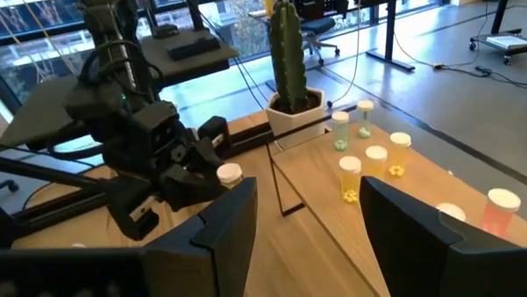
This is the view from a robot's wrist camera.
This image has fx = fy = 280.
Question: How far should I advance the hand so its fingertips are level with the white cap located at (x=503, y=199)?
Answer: About 5.5 inches.

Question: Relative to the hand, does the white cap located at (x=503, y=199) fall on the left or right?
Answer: Hmm, right.

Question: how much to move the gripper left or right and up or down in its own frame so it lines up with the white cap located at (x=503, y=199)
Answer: Move the gripper 7.9 inches to the right and 3.8 inches down.

